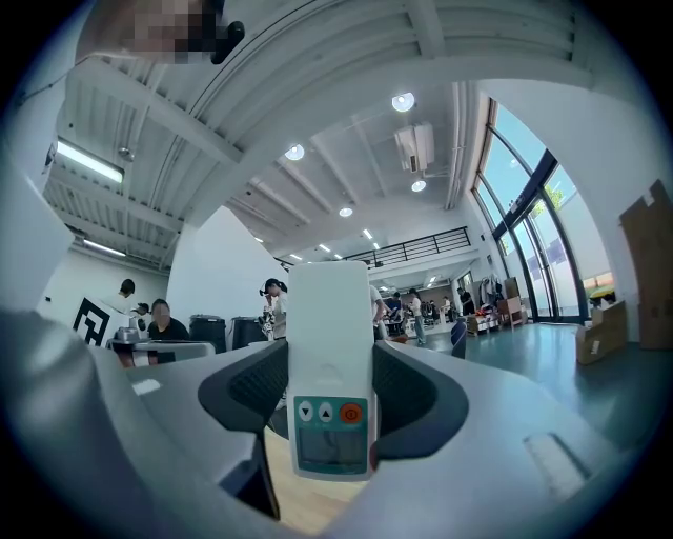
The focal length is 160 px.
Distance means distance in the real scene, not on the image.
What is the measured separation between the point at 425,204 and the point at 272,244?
26.888ft

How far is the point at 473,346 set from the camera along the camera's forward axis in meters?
2.438

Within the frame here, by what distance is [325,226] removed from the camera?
7.760 metres

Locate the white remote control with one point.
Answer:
(329,317)

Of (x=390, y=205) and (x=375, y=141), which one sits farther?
(x=390, y=205)

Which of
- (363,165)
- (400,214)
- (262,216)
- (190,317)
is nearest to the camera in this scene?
(190,317)

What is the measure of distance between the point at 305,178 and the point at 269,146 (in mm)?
5216

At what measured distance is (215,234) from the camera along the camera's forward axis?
2.759m

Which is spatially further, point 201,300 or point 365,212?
point 365,212

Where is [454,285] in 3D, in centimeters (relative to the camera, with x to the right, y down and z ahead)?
(577.3, 94.7, 659.7)

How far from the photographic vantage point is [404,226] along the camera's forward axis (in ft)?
19.875

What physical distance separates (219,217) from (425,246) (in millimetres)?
6344

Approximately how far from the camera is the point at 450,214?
5.225m

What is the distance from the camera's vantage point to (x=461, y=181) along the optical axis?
4.012 meters

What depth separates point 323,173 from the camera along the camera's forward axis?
554.8 cm

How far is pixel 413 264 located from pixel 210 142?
598.2 centimetres

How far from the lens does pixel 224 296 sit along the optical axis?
8.918ft

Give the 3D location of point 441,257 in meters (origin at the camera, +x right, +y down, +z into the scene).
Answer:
(3.668, -0.303, 4.911)
